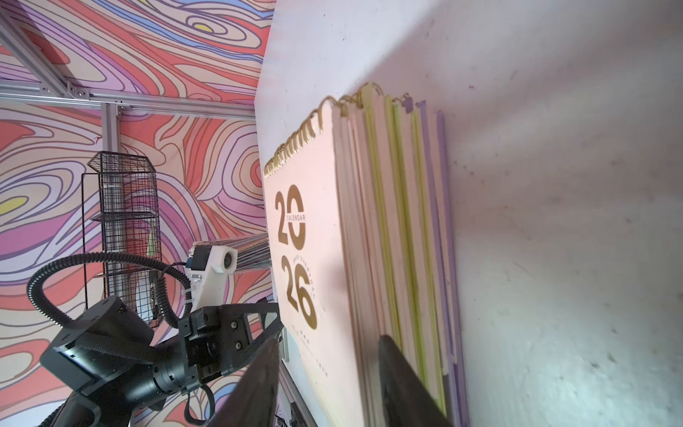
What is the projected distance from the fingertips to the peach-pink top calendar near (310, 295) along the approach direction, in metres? ~0.046 m
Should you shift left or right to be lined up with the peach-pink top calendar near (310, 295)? left
